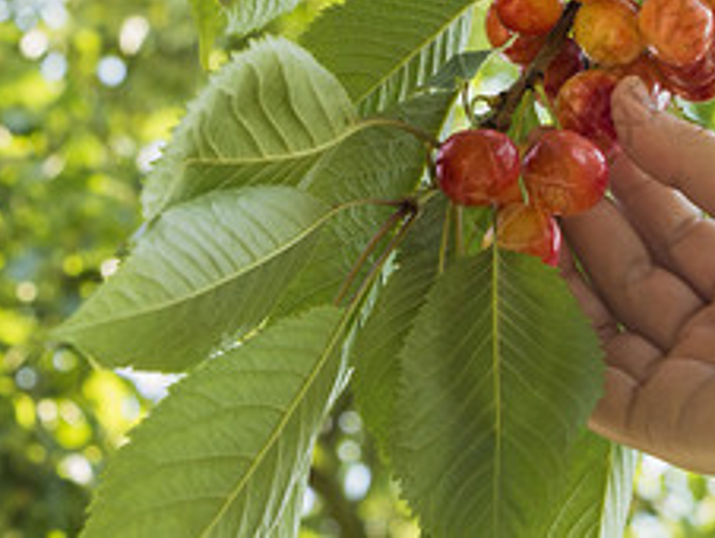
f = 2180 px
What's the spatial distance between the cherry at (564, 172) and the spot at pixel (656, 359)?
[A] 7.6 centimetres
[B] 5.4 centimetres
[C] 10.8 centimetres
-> A
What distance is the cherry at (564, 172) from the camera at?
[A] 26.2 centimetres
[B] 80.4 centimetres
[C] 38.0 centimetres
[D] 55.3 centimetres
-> D
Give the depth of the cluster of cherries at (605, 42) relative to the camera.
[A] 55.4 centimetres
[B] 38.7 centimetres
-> A
